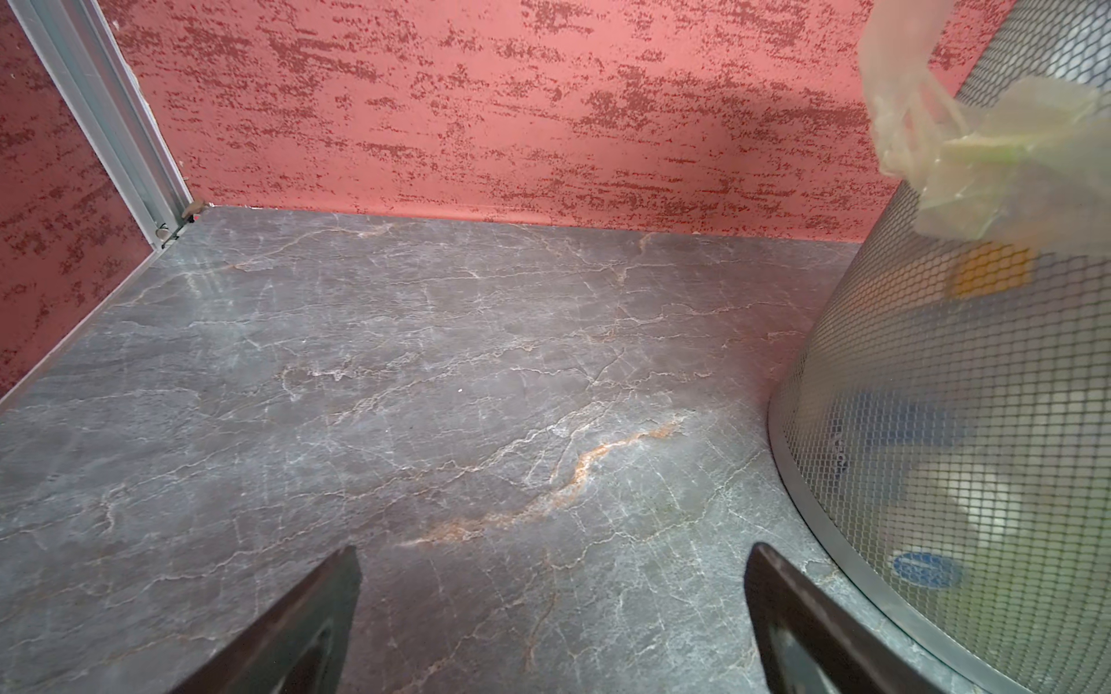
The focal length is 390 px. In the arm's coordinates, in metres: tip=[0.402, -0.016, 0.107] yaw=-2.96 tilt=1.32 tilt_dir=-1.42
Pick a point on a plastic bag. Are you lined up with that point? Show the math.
Plastic bag: at (1008, 167)
Going straight down, the gripper lands at: (521, 666)
Error right in the picture ≈ 0.128 m
Error up in the picture ≈ 0.080 m
Picture right, in the arm's axes = (cos(yaw), sin(yaw)) = (cos(-2.96), sin(-2.96)) = (-0.984, -0.181)
Picture up, in the arm's axes = (-sin(yaw), cos(yaw)) = (0.181, -0.984)
Move = error right × picture right + error up × picture up = 0.128 × (-0.984, -0.181) + 0.080 × (0.181, -0.984) = (-0.111, -0.102) m
Goal = tip + move = (0.402, -0.016) + (-0.111, -0.102) = (0.291, -0.118) m
Distance to move = √((-0.111)² + (-0.102)²) = 0.151 m
Lined up (within 0.02 m)? 0.151 ≥ 0.02, so no
